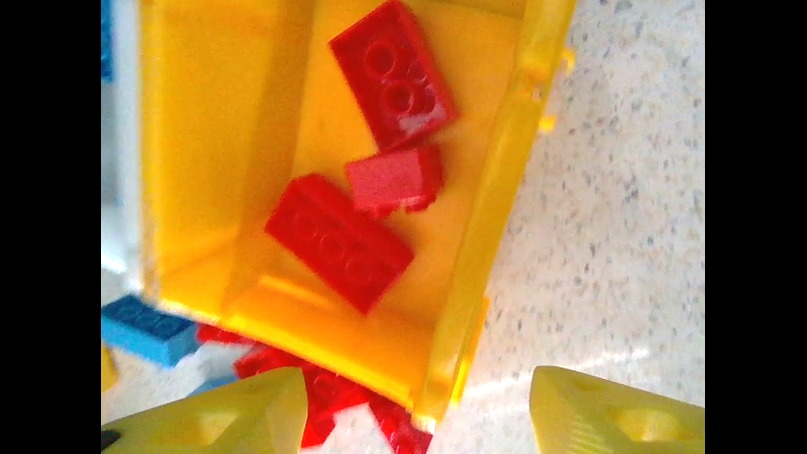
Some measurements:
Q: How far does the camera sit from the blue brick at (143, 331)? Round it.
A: 25 cm
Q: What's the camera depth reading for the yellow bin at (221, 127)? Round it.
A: 16 cm
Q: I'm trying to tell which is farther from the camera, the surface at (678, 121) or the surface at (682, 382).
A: The surface at (682, 382)
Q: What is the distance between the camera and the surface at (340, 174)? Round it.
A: 20 cm
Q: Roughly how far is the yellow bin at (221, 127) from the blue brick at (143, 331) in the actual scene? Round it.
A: 16 cm
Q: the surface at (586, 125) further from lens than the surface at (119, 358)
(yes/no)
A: No
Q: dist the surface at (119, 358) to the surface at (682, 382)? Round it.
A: 37 cm
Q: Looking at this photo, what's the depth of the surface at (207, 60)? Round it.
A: 14 cm
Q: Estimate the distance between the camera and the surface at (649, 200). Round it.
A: 16 cm
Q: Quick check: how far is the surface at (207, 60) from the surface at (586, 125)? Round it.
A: 14 cm
